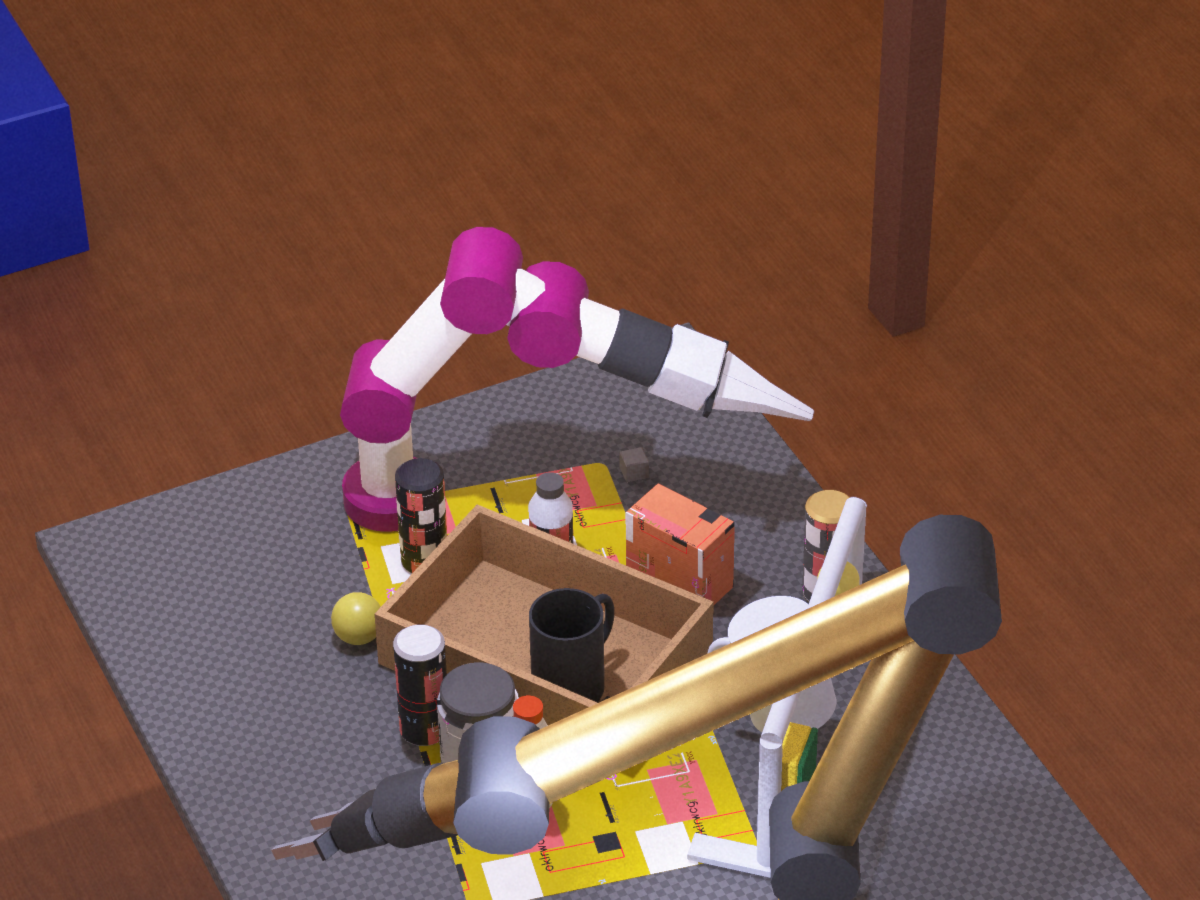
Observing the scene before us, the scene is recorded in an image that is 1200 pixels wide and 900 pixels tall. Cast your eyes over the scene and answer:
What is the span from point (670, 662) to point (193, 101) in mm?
2280

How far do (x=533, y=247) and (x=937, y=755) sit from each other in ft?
6.21

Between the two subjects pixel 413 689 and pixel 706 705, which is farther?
pixel 413 689

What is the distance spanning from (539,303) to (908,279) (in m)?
1.52

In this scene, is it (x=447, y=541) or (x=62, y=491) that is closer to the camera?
(x=447, y=541)

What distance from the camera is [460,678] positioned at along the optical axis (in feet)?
11.43

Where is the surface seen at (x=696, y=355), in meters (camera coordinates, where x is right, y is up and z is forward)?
(0.104, 0.102, 3.650)

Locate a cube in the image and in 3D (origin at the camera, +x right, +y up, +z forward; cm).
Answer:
(634, 464), at (3.9, -1.6, 385.3)

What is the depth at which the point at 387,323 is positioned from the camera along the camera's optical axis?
16.849 feet

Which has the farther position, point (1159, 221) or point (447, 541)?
point (1159, 221)

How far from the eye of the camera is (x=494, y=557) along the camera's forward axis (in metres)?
3.76

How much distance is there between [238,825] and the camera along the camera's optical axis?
3.48m

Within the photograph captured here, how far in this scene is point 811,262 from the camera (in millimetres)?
5234

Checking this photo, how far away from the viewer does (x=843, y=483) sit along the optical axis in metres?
4.86

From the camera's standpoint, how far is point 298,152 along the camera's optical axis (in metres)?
5.46

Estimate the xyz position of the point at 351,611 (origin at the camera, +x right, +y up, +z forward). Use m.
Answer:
(-0.267, -0.173, 3.641)

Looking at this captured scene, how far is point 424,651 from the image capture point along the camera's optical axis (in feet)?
11.41

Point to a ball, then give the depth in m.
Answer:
(355, 618), 3.640 m

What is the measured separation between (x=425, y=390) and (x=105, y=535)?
125.5 centimetres
